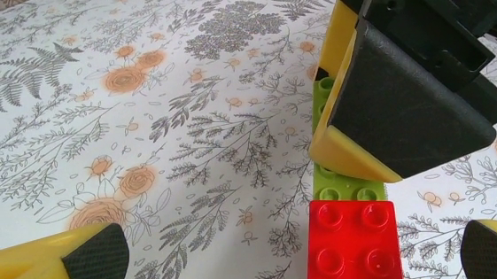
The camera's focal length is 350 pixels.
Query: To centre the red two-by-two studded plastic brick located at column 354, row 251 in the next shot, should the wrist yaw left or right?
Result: Right.
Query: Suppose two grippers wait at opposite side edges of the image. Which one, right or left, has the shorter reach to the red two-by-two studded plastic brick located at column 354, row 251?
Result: Right.
